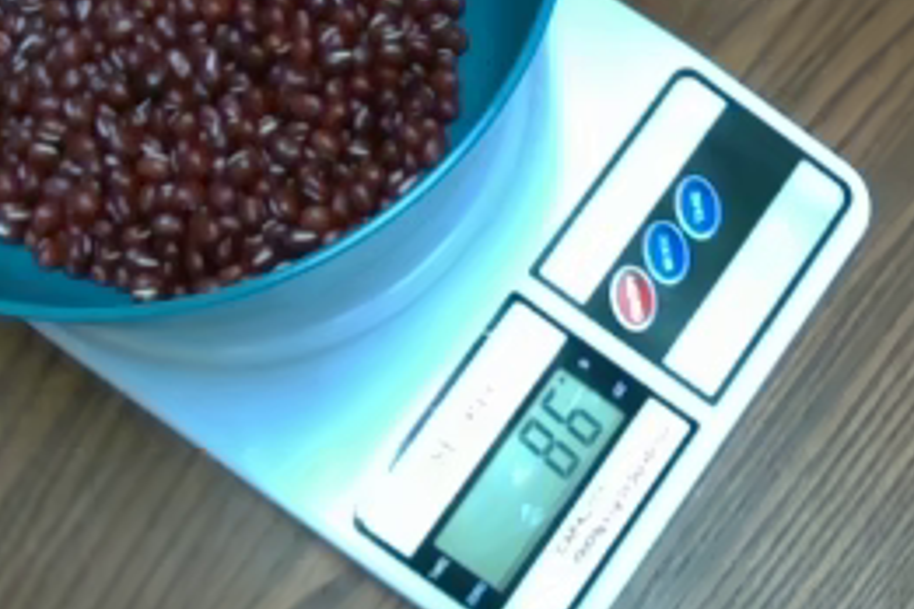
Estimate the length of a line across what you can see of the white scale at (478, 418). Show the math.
Physical size ~ 15.0 cm
Opposite edges: (294, 513), (650, 23)
Apparent size = sqrt((650 - 294)**2 + (513 - 23)**2) = 606 px
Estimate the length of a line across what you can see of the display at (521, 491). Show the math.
Physical size ~ 5.1 cm
Opposite edges: (467, 566), (594, 390)
Apparent size = sqrt((594 - 467)**2 + (566 - 390)**2) = 217 px
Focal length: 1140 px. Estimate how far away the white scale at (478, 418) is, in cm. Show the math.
Distance from the camera = focal length * physical size / apparent size = 1140 * 15.0 / 606 = 28.2 cm
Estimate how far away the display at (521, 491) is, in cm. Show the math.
Distance from the camera = focal length * physical size / apparent size = 1140 * 5.1 / 217 = 26.8 cm
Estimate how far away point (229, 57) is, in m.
0.248
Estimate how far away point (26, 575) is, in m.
0.280
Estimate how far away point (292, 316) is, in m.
0.246
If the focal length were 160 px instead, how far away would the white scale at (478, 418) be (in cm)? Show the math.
Distance from the camera = focal length * physical size / apparent size = 160 * 15.0 / 606 = 4.0 cm
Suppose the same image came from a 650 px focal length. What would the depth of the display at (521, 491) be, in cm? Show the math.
Distance from the camera = focal length * physical size / apparent size = 650 * 5.1 / 217 = 15.3 cm
